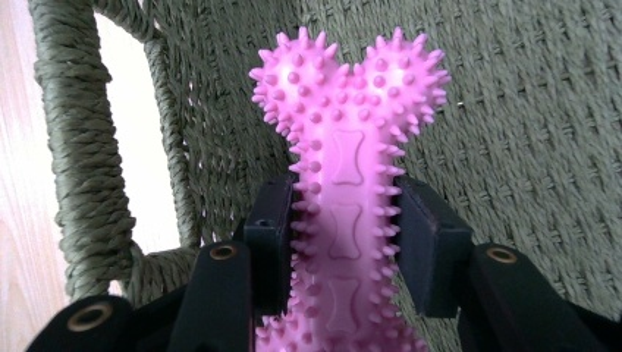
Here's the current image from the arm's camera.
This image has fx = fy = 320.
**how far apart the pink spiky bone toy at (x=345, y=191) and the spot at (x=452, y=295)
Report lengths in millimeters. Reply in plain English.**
A straight line from the pink spiky bone toy at (x=345, y=191) to the spot at (x=452, y=295) would be 34 millimetres long.

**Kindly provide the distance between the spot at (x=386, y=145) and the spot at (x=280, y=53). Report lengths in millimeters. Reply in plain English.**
Going straight from the spot at (x=386, y=145) to the spot at (x=280, y=53) covers 37 millimetres.

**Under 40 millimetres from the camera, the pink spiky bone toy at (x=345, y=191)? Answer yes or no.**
no

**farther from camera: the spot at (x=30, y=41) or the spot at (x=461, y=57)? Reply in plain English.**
Looking at the spot at (x=30, y=41) and the spot at (x=461, y=57), the one further back is the spot at (x=30, y=41).

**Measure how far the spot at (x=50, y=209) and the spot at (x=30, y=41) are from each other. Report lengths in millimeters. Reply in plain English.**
A straight line from the spot at (x=50, y=209) to the spot at (x=30, y=41) would be 121 millimetres long.

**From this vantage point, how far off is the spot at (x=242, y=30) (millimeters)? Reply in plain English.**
Looking through the camera, the spot at (x=242, y=30) is about 191 millimetres away.

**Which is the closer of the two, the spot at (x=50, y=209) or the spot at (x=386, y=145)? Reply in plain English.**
Of the spot at (x=50, y=209) and the spot at (x=386, y=145), the lower depth value goes to the spot at (x=386, y=145).

